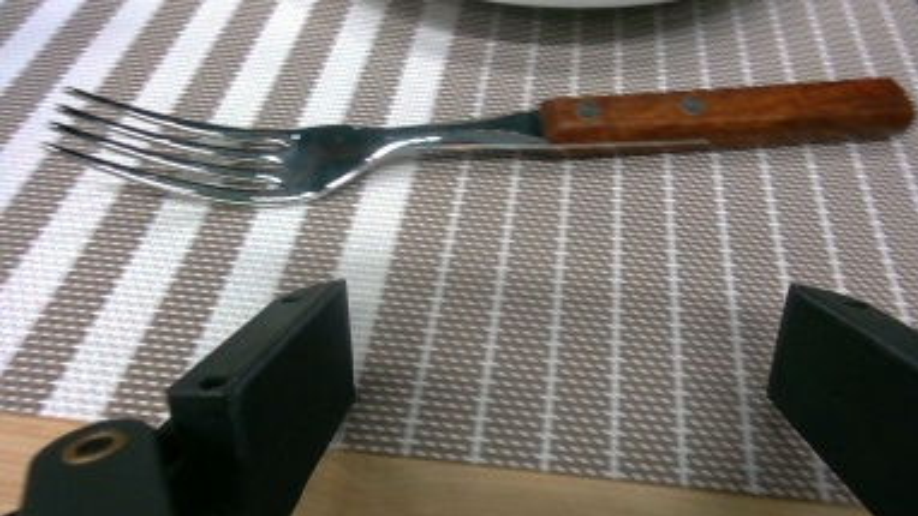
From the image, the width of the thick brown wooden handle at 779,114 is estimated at 1.4 cm.
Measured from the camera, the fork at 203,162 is 12.8 cm away.
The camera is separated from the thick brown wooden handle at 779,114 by 13.0 cm.
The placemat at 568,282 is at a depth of 11.5 cm.
